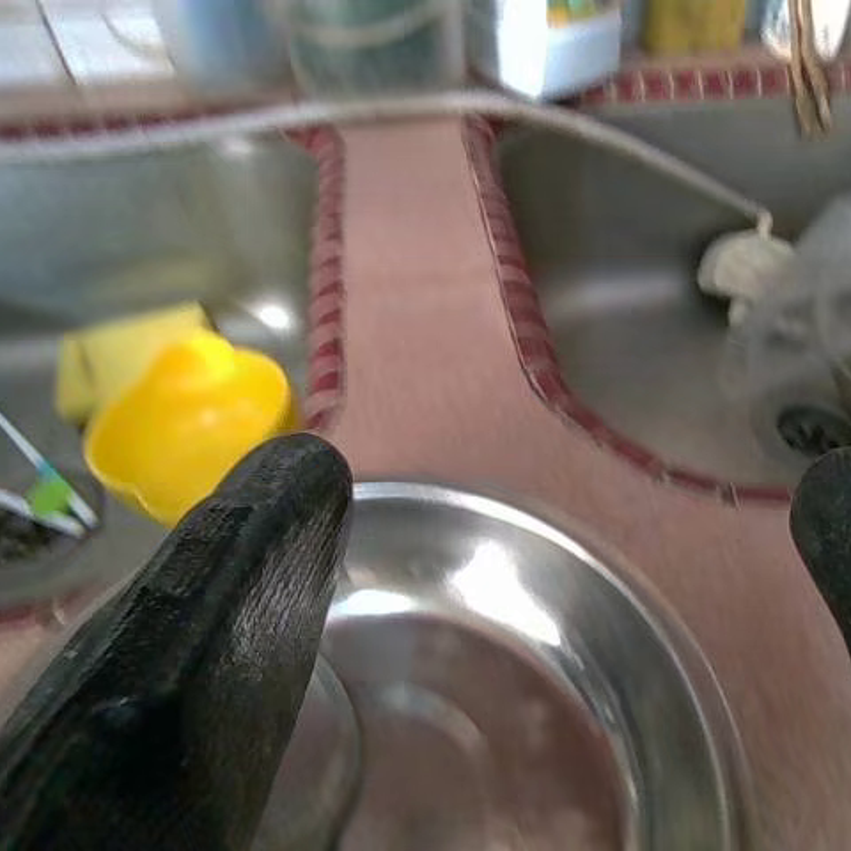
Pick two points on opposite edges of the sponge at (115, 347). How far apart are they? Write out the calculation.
Physical size ≈ 8.6 cm
Edges: (55, 394), (168, 308)
Size in pixels = √((168 − 55)² + (394 − 308)²) = 142 px
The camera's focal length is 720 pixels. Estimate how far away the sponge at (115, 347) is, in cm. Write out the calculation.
Distance = focal length × physical size / size in pixels = 720 × 8.6 / 142 = 43.6 cm
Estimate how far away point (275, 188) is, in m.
0.410
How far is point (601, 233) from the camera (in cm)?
47.9
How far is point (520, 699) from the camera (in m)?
0.162
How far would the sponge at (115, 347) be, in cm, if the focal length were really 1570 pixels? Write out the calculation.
Distance = focal length × physical size / size in pixels = 1570 × 8.6 / 142 = 95.1 cm
